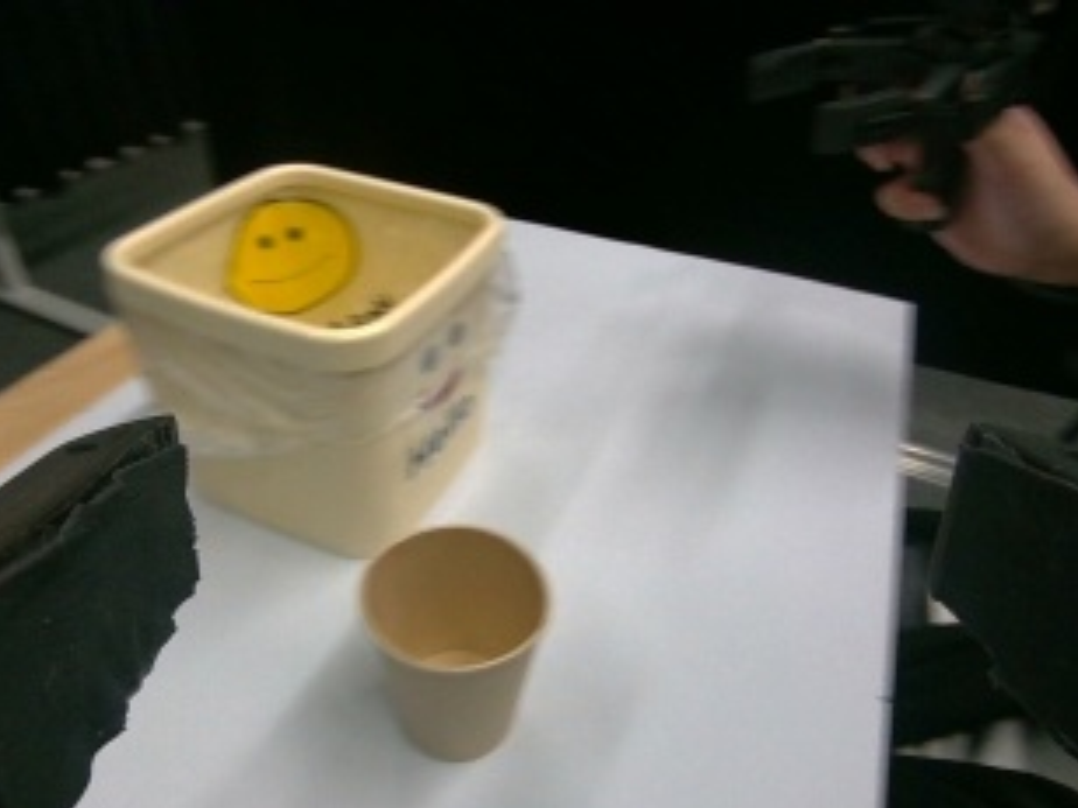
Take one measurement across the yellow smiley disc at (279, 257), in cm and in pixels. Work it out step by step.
True span ~ 7.8 cm
Opposite edges: (229, 257), (358, 257)
Apparent span = 358 - 229 = 129 px
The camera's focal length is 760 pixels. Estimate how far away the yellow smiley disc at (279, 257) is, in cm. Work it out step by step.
Depth = focal length * true span / apparent span = 760 * 7.8 / 129 = 46.0 cm
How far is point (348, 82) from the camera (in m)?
1.292
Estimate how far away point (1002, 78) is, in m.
0.373
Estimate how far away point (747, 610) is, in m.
0.390
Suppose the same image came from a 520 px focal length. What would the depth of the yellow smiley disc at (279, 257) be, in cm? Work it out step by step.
Depth = focal length * true span / apparent span = 520 * 7.8 / 129 = 31.4 cm
